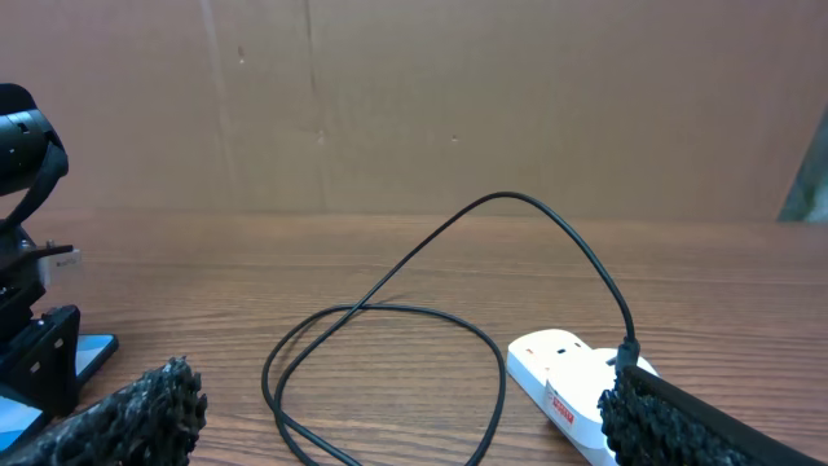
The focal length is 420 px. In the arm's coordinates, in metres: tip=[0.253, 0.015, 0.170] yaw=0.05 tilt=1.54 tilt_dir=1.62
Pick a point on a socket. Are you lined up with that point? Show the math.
Socket: pixel (556, 369)
Going straight down, the gripper lands: below the image
Error right in the image: about 0.095 m
Error up in the image: about 0.140 m
Image right, in the arm's axes = (cos(yaw), sin(yaw)) = (cos(0.05), sin(0.05)) = (0.999, 0.050)
Image up, in the arm's axes = (-sin(yaw), cos(yaw)) = (-0.050, 0.999)
Move = error right * image right + error up * image up = 0.095 * (0.999, 0.050) + 0.140 * (-0.050, 0.999) = (0.088, 0.145) m
Target = tip + move = (0.253, 0.015) + (0.088, 0.145) = (0.341, 0.160) m
Distance to move = sqrt(0.088^2 + 0.145^2) = 0.170 m
Lined up (within 0.02 m)? 0.170 >= 0.02, so no
